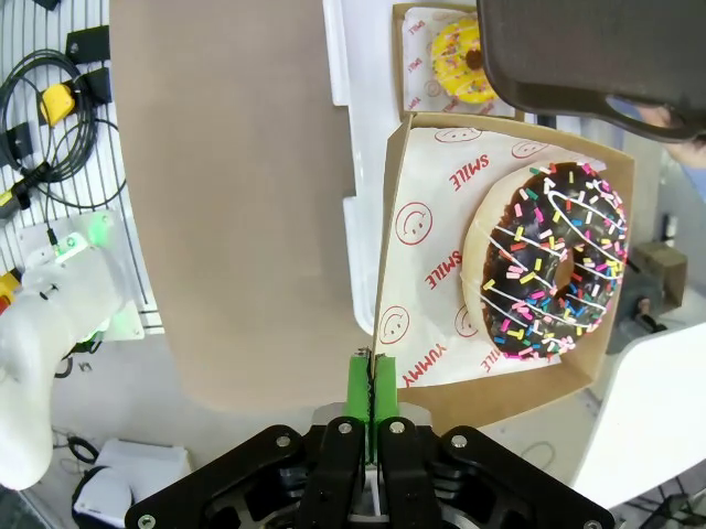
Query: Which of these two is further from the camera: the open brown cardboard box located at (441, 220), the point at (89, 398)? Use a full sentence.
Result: In terms of distance to the camera, between the open brown cardboard box located at (441, 220) and the point at (89, 398) the larger belongs to the point at (89, 398).
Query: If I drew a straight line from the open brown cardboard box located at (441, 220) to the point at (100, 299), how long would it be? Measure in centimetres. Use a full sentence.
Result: The actual distance between the open brown cardboard box located at (441, 220) and the point at (100, 299) is close to 60.9 centimetres.
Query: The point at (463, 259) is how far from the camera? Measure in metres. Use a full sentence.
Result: The point at (463, 259) appears at a camera distance of 0.172 metres.
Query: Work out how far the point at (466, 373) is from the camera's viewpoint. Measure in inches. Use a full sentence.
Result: Looking through the camera, the point at (466, 373) is about 7.9 inches away.
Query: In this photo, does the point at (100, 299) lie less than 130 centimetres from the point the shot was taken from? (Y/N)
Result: Y
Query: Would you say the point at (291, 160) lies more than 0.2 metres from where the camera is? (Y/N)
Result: Y
